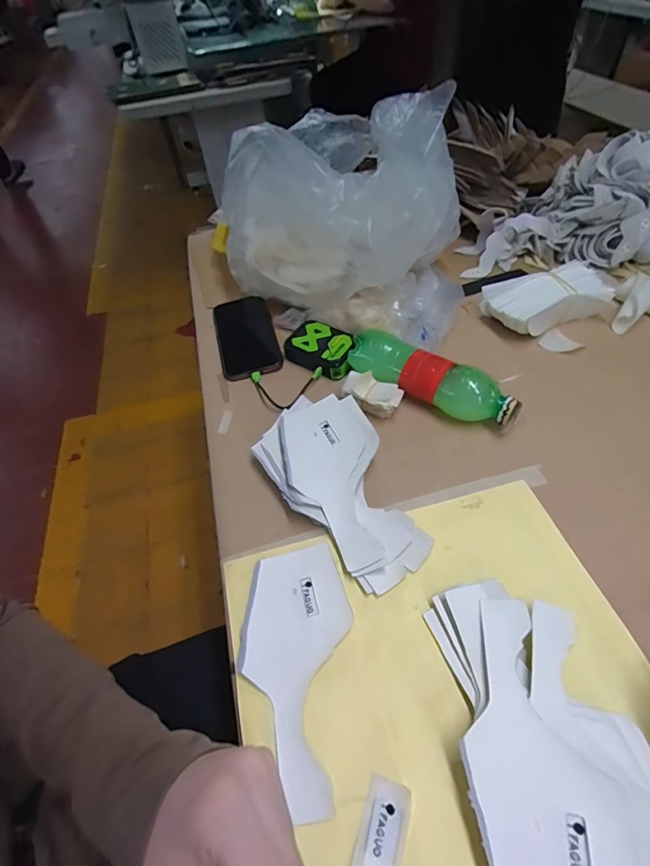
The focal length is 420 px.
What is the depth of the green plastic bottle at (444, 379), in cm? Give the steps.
Endpoints: (350, 348), (517, 415)
True size ≈ 20.8 cm
Apparent size = √((517 - 350)² + (415 - 348)²) = 180 px
Depth = focal length × true size / apparent size = 420 × 20.8 / 180 = 48.5 cm
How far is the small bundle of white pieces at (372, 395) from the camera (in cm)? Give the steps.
Endpoints: (342, 381), (398, 406)
True size ≈ 7.2 cm
Apparent size = √((398 - 342)² + (406 - 381)²) = 61 px
Depth = focal length × true size / apparent size = 420 × 7.2 / 61 = 49.6 cm
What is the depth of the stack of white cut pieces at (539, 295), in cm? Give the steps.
Endpoints: (483, 315), (611, 279)
True size ≈ 18.1 cm
Apparent size = √((611 - 483)² + (315 - 279)²) = 133 px
Depth = focal length × true size / apparent size = 420 × 18.1 / 133 = 57.2 cm
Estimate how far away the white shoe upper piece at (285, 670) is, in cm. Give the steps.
Endpoints: (319, 542), (294, 824)
True size ≈ 23.3 cm
Apparent size = √((319 - 294)² + (824 - 542)²) = 283 px
Depth = focal length × true size / apparent size = 420 × 23.3 / 283 = 34.6 cm
